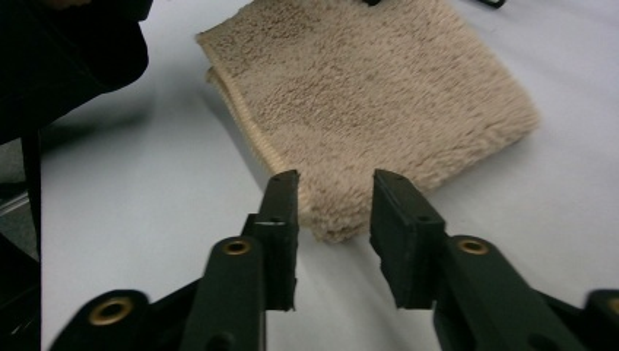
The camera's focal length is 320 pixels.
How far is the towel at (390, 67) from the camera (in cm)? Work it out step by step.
Actual size: about 13.0 cm
Endpoints: (255, 150), (463, 23)
Apparent size = sqrt((463 - 255)^2 + (150 - 23)^2) = 244 px
Distance = focal length * actual size / apparent size = 320 * 13.0 / 244 = 17.0 cm
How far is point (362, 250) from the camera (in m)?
0.129
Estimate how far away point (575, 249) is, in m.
0.123
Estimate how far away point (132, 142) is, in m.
0.203
